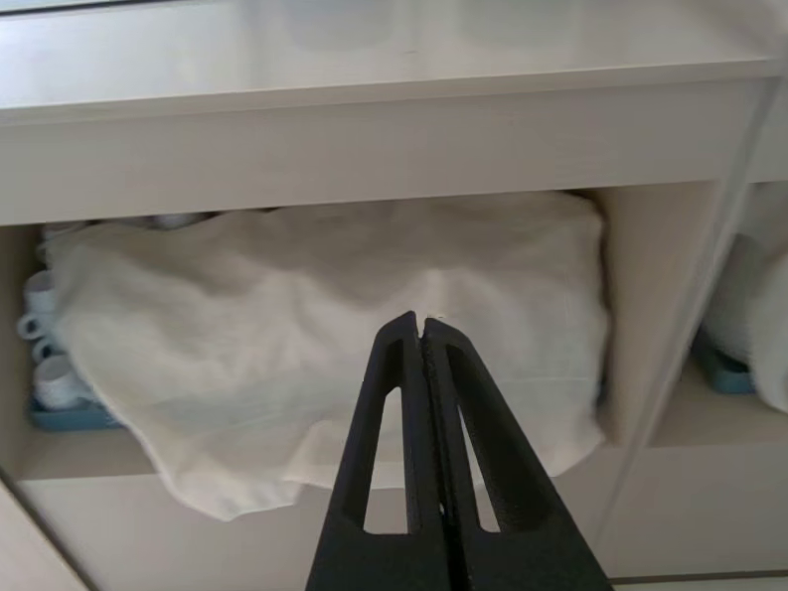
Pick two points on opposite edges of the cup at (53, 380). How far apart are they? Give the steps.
Physical span ≈ 7.5 cm
Opposite edges: (41, 363), (74, 408)
Span in pixels = √((74 − 41)² + (408 − 363)²) = 56 px
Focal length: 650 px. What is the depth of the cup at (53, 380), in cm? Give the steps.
Depth = focal length × physical span / span in pixels = 650 × 7.5 / 56 = 87.1 cm
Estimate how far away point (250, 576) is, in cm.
104.9
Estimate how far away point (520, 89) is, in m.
0.494
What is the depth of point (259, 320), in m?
0.796
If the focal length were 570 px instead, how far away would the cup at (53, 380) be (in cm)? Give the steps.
Depth = focal length × physical span / span in pixels = 570 × 7.5 / 56 = 76.3 cm
